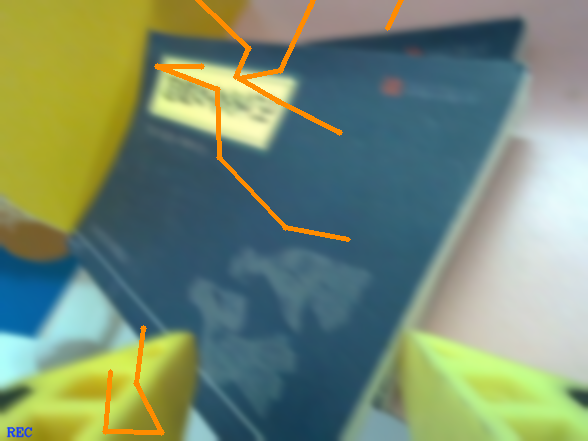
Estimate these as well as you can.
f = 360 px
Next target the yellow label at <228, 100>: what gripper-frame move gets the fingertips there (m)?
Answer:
0.030 metres left, 0.048 metres up, 0.095 metres forward.
